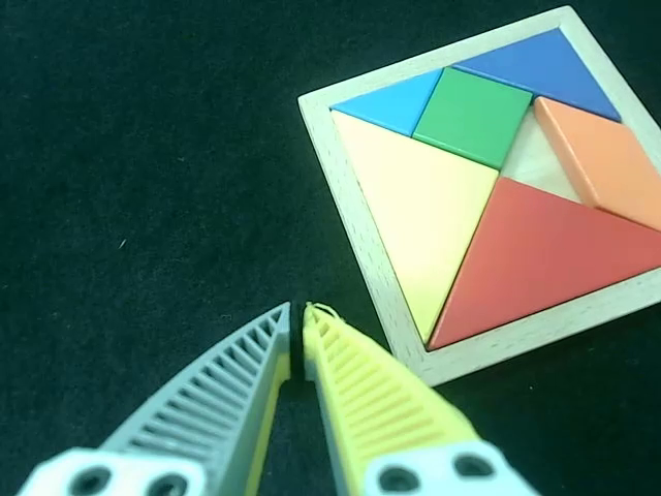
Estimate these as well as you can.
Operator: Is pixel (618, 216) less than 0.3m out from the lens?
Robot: yes
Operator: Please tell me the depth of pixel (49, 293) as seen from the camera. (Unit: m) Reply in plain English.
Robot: I'd estimate 0.176m.
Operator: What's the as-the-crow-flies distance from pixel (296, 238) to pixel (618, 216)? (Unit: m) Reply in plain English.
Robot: Roughly 0.116m in a straight line.
